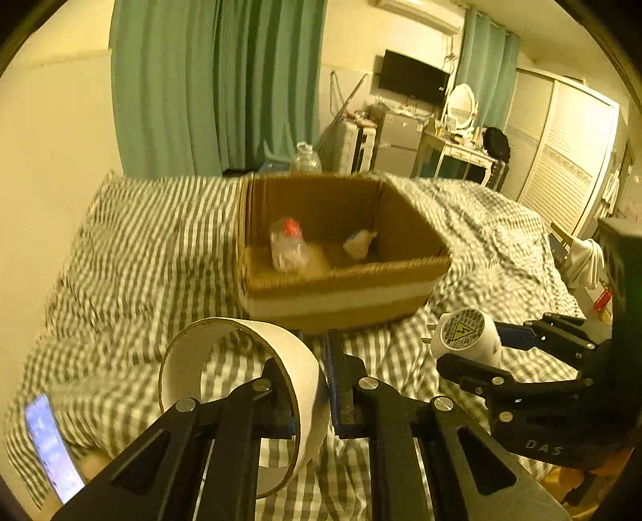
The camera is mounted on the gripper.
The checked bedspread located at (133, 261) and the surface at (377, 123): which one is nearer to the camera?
the checked bedspread located at (133, 261)
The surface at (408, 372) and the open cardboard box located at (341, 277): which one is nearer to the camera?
the open cardboard box located at (341, 277)
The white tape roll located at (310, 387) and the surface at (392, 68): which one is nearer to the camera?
the white tape roll located at (310, 387)
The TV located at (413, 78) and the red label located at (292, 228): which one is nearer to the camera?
the red label
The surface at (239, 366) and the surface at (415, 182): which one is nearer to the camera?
the surface at (239, 366)
